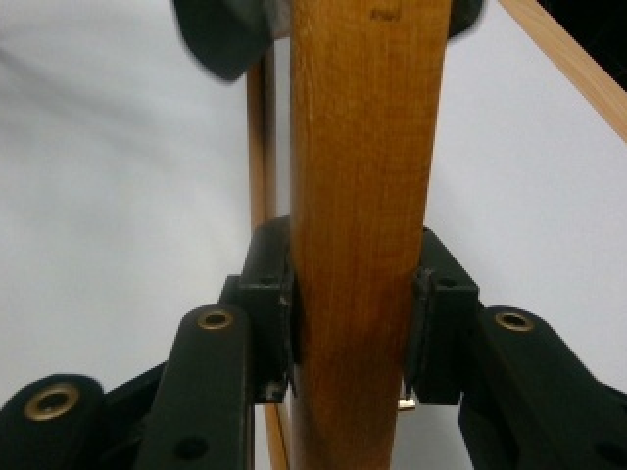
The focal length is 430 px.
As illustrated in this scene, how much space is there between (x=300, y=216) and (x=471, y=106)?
1.135ft

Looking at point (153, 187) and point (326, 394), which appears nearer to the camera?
point (326, 394)

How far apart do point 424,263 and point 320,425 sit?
1.63 inches

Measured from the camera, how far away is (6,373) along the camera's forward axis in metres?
0.201

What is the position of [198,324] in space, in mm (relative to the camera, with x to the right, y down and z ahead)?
(-19, 15, 71)

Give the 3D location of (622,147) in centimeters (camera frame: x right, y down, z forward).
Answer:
(26.7, -7.6, 37.8)

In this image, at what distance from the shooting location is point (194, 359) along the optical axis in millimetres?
63

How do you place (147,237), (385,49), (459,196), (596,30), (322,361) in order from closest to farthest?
1. (385,49)
2. (322,361)
3. (147,237)
4. (459,196)
5. (596,30)

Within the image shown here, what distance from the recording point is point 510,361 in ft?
0.209

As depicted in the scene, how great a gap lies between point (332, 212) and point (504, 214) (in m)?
0.272

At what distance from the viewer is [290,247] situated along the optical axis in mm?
89

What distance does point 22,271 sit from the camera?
0.755ft

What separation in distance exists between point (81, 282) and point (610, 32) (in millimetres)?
1528

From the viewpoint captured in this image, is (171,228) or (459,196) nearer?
(171,228)

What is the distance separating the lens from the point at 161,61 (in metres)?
0.344

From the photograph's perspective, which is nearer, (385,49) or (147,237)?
(385,49)

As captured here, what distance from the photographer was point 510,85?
1.321ft

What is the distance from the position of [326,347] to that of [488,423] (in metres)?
0.031

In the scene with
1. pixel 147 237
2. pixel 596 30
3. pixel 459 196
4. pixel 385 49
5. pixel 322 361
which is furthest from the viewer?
pixel 596 30

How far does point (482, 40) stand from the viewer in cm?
44.1

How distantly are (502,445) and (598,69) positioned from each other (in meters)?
0.549

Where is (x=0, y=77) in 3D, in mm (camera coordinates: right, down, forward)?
(-233, -118, 306)

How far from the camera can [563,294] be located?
11.06 inches
